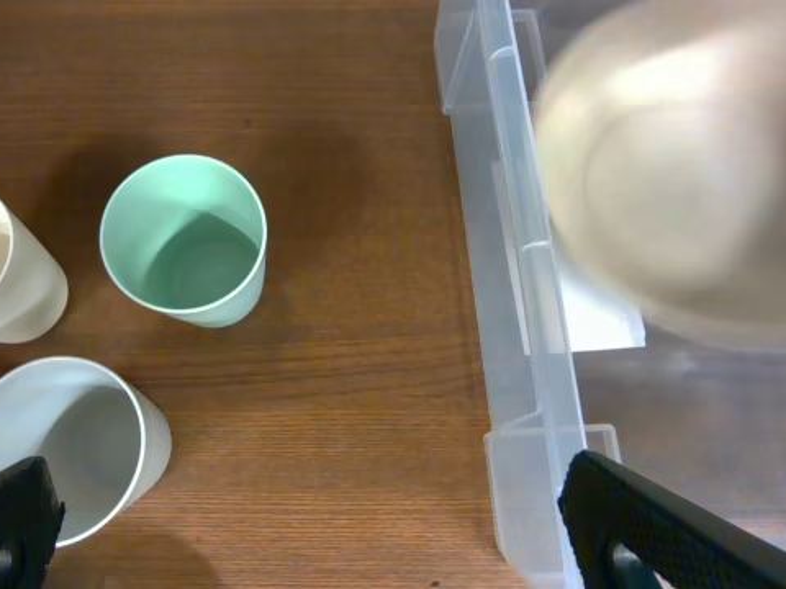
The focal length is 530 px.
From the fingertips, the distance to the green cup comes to 0.235 meters.
